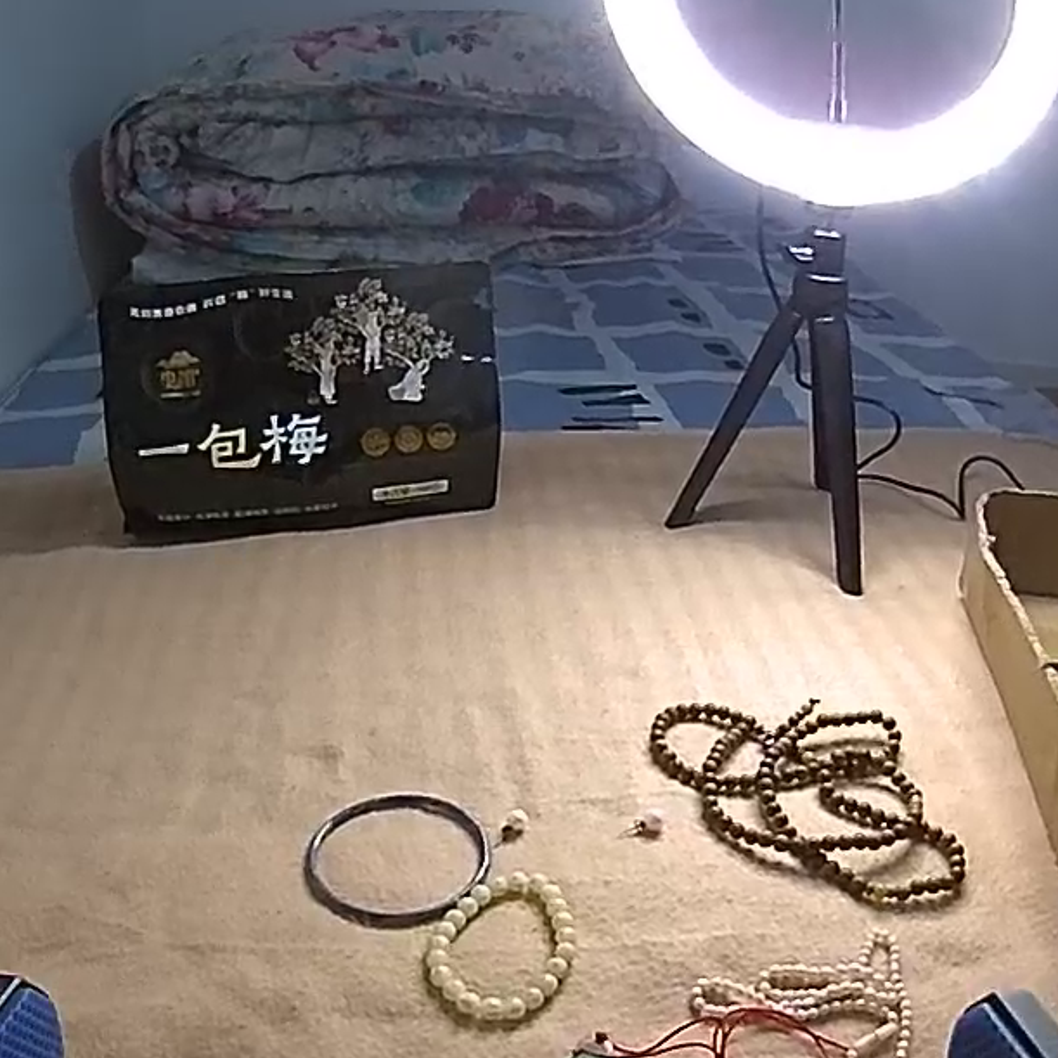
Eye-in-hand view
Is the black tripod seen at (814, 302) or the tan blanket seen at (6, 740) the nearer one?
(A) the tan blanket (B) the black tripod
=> A
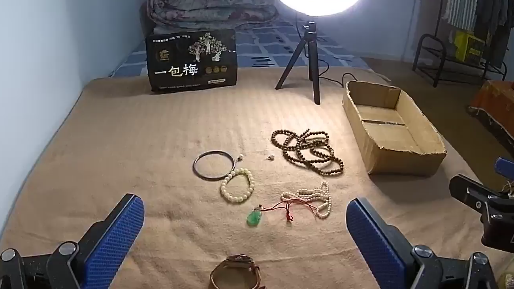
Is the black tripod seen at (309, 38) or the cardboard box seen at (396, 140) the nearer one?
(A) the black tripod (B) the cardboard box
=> B
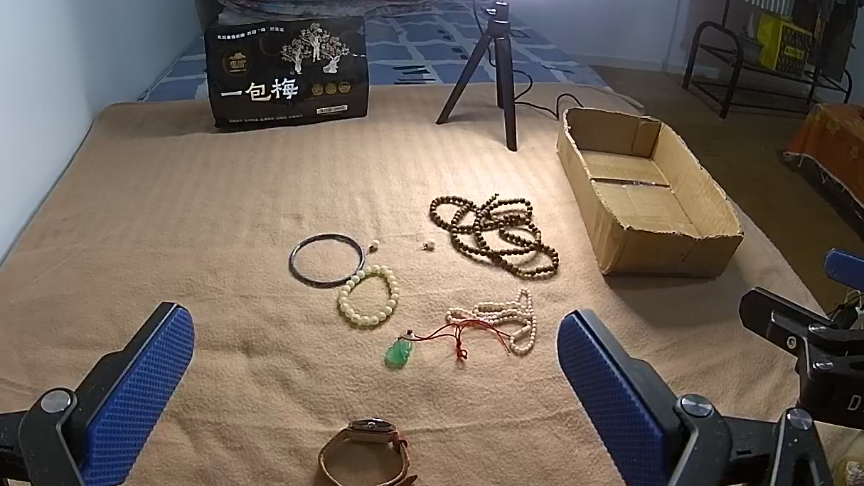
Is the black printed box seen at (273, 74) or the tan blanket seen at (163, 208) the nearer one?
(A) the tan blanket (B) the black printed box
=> A
